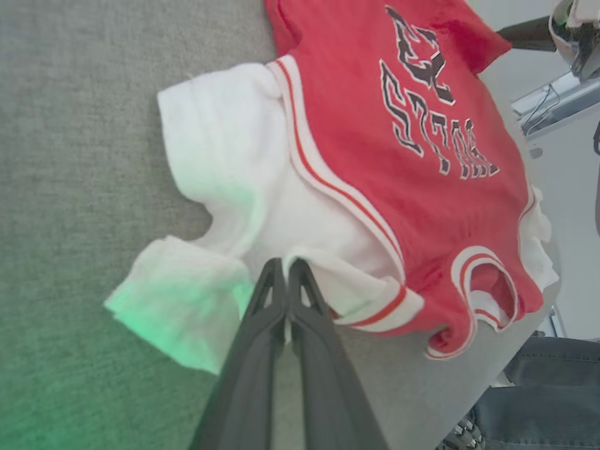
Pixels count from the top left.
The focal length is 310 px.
distance from camera to the point at <2, 30>? Roughly is fine.
86 millimetres
Could you check if the point at <47, 239> is closer to the camera than 190 millimetres?
yes
please estimate depth for the point at <137, 184>
Roughly is fine.
102 millimetres
